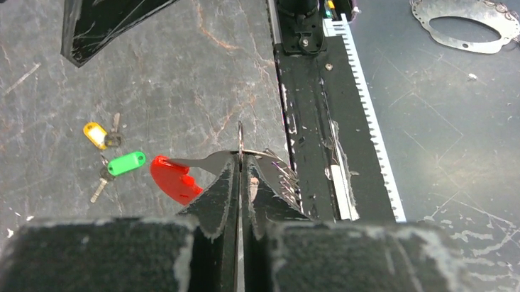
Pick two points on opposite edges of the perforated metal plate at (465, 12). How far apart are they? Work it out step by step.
True size ~ 17.3 cm
Edges: (411, 5), (516, 37)
Size in pixels = sqrt((516 - 411)**2 + (37 - 5)**2) = 110 px
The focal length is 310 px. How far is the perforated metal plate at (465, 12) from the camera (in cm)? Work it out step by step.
Depth = focal length * true size / size in pixels = 310 * 17.3 / 110 = 48.8 cm
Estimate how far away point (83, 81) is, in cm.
46.3
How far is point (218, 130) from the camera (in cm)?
42.7
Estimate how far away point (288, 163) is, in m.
0.406
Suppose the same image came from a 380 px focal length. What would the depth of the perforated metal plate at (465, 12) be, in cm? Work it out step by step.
Depth = focal length * true size / size in pixels = 380 * 17.3 / 110 = 59.8 cm
